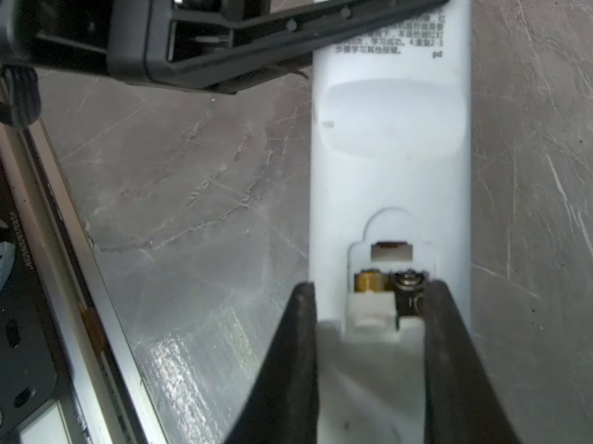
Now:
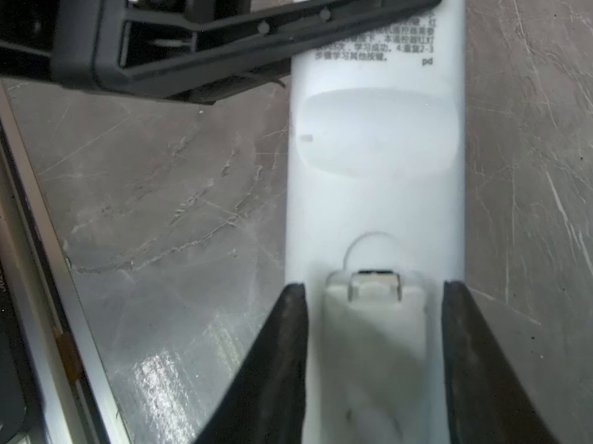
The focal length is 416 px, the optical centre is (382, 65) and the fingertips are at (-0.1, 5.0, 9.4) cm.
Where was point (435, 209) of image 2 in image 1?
[445, 188]
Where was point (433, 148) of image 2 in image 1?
[442, 132]
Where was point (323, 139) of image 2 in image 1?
[343, 125]
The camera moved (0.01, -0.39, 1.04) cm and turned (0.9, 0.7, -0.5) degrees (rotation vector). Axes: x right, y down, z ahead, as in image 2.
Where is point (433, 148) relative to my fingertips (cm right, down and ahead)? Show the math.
Match in image 1: (442, 132)
Lens distortion: small
Without the rotation = (442, 132) rotated by (-0.9, -0.7, 0.5) degrees = (436, 139)
Shift in y = 139 - 148 = -9 px, too small to triangulate
Estimated depth ~ 10.9 cm
Right of the camera ~ 1.3 cm
Down from the camera ~ 2.0 cm
Offset = (right, down, depth) - fingertips = (1.3, 2.0, 10.9) - (-0.1, 5.0, 9.4) = (1.4, -3.0, 1.5) cm
Between the fingers? no
